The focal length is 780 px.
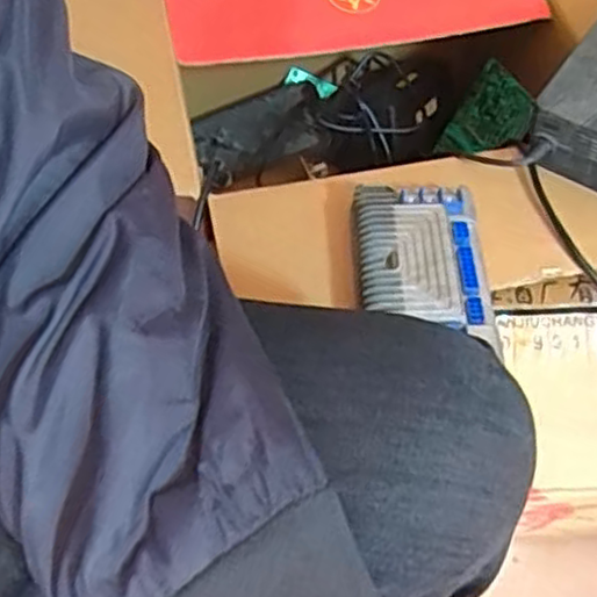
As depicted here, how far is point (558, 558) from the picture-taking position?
803 mm

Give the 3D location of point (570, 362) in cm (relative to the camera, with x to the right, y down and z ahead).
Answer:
(18.6, 4.1, 54.1)

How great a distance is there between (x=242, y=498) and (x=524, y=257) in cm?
36.8

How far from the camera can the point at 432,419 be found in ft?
1.020

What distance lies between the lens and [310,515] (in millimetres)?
269

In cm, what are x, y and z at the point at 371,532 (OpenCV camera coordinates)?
(2.7, 8.2, 30.5)

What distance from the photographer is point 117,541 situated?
26.0 centimetres

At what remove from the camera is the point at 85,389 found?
0.886 ft

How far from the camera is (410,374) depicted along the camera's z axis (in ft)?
1.050

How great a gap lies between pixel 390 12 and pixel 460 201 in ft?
0.896

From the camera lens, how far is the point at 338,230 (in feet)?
2.008

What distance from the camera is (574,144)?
22.74 inches

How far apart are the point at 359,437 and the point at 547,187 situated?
1.266ft

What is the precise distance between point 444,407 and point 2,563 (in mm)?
180

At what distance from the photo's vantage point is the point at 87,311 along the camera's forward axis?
268 mm

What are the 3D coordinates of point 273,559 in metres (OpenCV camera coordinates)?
(-0.007, 0.077, 0.261)
